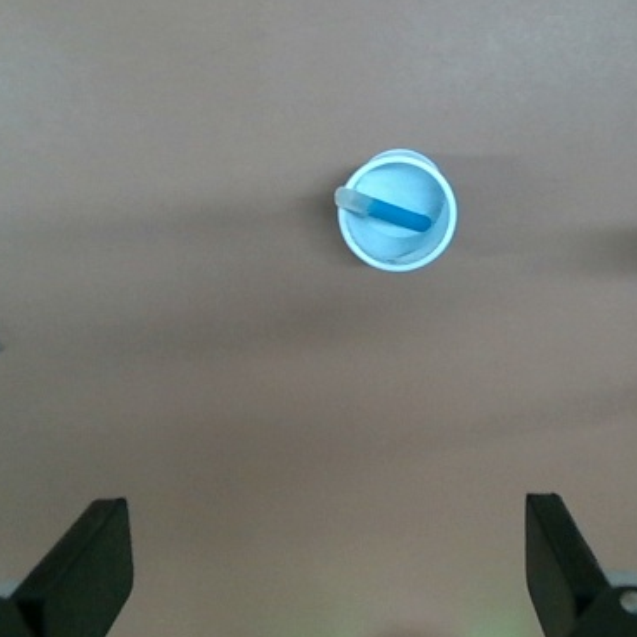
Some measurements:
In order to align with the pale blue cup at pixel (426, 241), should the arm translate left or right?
The answer is right.
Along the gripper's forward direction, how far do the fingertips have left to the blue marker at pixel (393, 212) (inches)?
16.0 inches more.
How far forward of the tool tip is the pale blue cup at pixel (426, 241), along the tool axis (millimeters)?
The pale blue cup at pixel (426, 241) is 405 millimeters ahead.
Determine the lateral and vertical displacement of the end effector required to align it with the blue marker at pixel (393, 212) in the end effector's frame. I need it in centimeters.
Aligning the claw with the blue marker at pixel (393, 212) in gripper coordinates takes 3.2 centimeters to the right and 5.5 centimeters up.
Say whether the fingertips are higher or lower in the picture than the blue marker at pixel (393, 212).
In the picture, the fingertips appear lower than the blue marker at pixel (393, 212).
